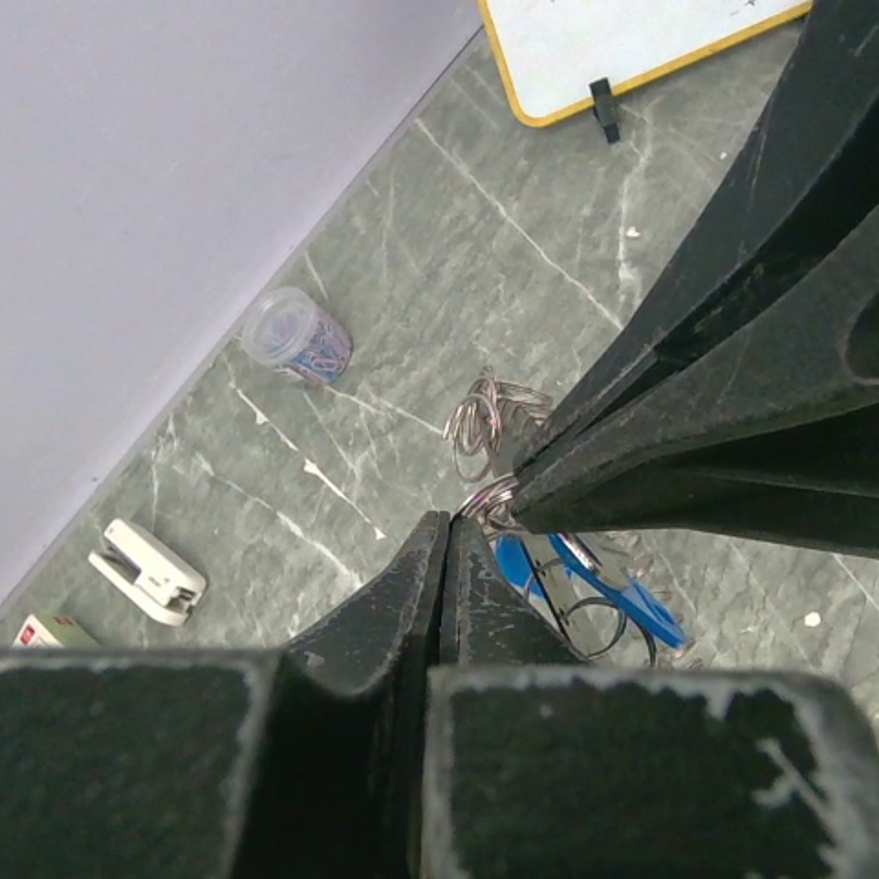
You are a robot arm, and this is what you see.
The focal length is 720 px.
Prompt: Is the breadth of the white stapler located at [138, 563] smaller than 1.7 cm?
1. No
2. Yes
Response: 1. No

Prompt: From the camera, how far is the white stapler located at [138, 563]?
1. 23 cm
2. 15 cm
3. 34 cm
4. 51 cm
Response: 4. 51 cm

